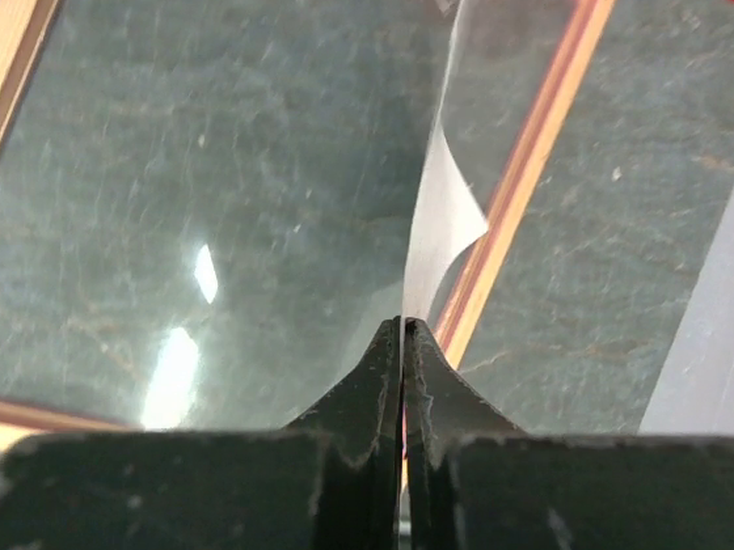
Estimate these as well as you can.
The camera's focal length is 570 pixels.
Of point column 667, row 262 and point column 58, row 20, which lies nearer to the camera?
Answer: Point column 58, row 20
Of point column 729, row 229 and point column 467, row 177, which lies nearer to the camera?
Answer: Point column 467, row 177
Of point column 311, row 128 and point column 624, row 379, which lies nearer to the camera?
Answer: Point column 311, row 128
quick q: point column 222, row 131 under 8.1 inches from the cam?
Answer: No
